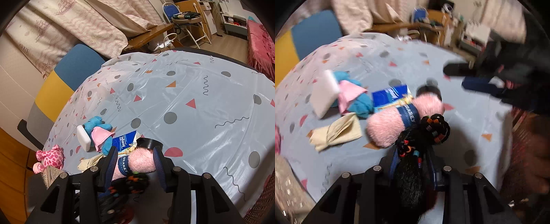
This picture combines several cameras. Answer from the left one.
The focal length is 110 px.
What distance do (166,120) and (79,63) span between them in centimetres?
84.5

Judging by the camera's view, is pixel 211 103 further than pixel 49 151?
No

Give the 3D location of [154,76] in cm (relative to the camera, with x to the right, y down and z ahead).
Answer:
(6.5, -14.5, 32.5)

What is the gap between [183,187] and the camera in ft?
0.172

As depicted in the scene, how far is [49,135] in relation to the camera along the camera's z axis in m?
0.651

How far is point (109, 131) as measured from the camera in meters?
0.304

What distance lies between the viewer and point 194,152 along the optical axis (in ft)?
0.516

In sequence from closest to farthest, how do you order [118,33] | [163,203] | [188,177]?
[188,177]
[163,203]
[118,33]

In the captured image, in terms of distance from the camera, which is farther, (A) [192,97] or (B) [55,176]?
(B) [55,176]

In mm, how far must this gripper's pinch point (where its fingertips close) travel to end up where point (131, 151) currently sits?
79

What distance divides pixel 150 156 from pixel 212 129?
0.125 metres

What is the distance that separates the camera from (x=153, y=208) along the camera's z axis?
13.7 cm

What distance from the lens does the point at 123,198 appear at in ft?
0.454

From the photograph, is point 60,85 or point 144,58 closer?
point 144,58

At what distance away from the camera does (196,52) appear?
28.1 cm

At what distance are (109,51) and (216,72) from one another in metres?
0.828

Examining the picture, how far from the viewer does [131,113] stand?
29.8cm

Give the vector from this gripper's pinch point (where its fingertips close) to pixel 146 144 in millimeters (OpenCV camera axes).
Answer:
(18, 4, 41)

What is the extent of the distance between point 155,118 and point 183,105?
73mm

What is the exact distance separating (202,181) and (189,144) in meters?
0.124

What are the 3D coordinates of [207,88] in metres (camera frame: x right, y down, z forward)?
(0.171, -0.074, 0.199)

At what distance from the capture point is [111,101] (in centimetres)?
38.1

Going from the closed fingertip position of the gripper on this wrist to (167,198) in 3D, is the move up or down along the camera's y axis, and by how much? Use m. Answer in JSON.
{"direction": "down", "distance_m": 0.096}

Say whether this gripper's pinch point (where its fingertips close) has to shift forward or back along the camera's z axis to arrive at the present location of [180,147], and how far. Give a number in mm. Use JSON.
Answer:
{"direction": "forward", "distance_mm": 48}

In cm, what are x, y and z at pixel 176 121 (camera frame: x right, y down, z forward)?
(8.7, 0.3, 21.0)

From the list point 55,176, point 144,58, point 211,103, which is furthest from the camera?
point 144,58
